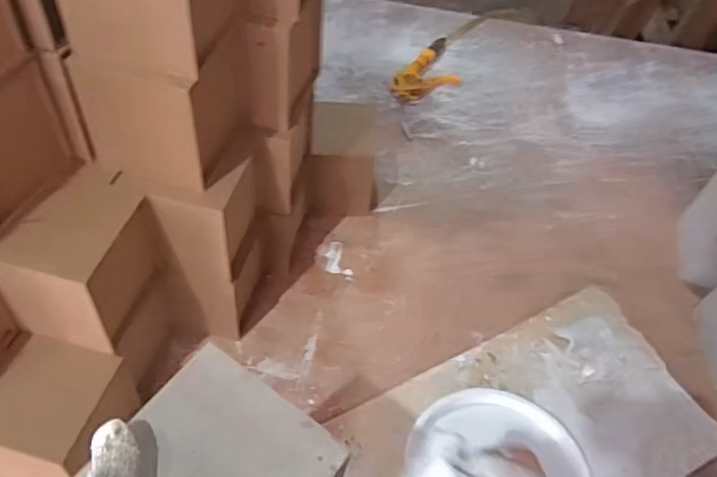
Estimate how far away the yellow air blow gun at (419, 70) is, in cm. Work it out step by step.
Endpoints: (397, 101), (459, 77)
Actual size ≈ 11.3 cm
Size in the image = √((459 − 397)² + (101 − 77)²) = 66 px
Focal length ≈ 580 px
Distance = focal length × actual size / size in the image = 580 × 11.3 / 66 = 99.3 cm
